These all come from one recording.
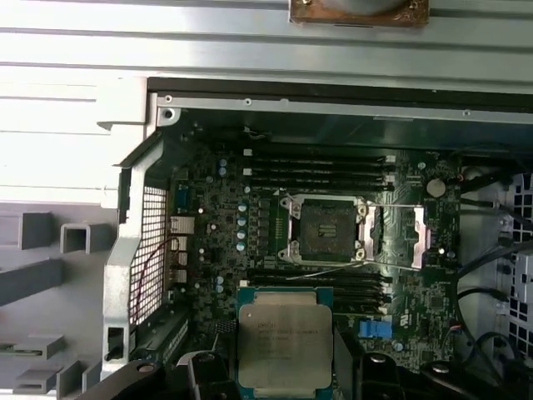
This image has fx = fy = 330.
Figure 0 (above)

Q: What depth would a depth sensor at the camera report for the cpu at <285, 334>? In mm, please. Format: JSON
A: {"answer_mm": 149}
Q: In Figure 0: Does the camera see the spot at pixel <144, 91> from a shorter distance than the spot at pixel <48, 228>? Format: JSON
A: {"answer": true}
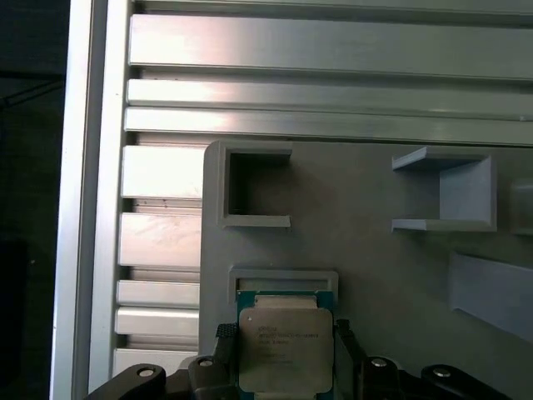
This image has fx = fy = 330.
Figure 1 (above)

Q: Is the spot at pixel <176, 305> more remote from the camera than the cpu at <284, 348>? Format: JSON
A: {"answer": true}
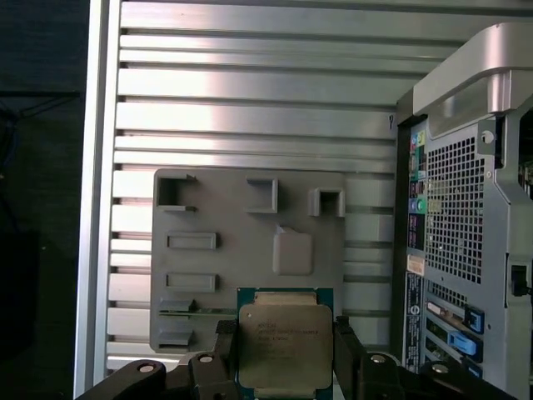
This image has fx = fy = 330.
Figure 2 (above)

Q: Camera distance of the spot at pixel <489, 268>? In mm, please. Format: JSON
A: {"answer_mm": 228}
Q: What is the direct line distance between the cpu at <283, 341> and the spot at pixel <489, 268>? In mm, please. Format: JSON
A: {"answer_mm": 168}
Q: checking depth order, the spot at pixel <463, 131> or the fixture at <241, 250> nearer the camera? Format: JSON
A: {"answer": "spot at pixel <463, 131>"}
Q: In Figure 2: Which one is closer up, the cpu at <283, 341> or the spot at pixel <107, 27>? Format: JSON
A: {"answer": "cpu at <283, 341>"}
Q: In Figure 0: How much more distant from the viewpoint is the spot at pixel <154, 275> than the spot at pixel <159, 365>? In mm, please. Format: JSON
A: {"answer_mm": 186}
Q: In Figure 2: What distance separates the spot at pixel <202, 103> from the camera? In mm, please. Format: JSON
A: {"answer_mm": 386}
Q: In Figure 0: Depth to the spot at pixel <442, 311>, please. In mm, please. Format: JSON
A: {"answer_mm": 354}
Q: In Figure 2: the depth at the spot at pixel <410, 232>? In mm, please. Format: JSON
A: {"answer_mm": 357}
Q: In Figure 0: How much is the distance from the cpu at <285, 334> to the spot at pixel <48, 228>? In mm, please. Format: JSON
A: {"answer_mm": 334}
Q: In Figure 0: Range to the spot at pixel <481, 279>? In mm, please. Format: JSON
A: {"answer_mm": 367}
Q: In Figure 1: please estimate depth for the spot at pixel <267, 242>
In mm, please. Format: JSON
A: {"answer_mm": 187}
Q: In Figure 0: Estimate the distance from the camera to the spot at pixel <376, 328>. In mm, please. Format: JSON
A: {"answer_mm": 349}
